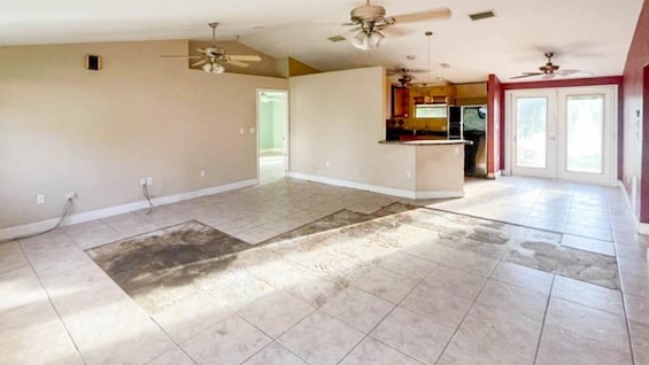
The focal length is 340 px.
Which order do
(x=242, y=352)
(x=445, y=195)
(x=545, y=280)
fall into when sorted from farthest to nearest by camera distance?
(x=445, y=195) > (x=545, y=280) > (x=242, y=352)

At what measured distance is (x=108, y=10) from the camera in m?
2.85

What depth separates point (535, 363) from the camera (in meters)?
2.00

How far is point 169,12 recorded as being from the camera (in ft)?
11.2

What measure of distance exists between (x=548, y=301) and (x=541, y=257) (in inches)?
39.0

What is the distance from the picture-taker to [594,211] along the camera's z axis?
5365 millimetres

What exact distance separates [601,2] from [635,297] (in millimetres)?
3296

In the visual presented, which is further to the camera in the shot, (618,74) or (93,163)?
(618,74)

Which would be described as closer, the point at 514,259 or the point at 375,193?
the point at 514,259

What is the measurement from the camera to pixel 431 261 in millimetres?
3429

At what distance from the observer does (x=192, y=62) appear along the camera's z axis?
6093 millimetres

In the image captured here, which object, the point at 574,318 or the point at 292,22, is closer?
the point at 574,318

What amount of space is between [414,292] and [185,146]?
490 centimetres

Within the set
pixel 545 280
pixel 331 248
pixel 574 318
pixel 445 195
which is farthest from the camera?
pixel 445 195

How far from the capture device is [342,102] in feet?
23.4

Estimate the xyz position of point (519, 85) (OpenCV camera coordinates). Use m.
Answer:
(4.79, -2.39, 8.49)

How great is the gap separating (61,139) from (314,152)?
4746mm

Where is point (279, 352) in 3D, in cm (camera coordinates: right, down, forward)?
(-28, 106, 208)

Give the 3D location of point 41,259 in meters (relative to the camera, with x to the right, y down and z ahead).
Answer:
(-3.03, 0.83, 3.48)

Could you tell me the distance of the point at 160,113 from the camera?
563 cm

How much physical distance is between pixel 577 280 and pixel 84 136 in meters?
6.14

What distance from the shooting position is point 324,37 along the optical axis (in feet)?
20.9

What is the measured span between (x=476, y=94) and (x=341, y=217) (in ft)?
20.1
